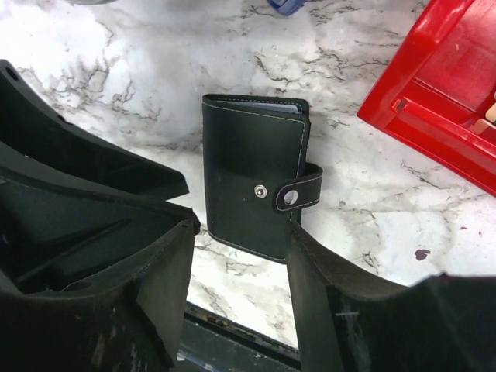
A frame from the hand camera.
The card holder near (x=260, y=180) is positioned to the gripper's right.
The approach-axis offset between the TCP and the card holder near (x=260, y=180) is 5 cm.
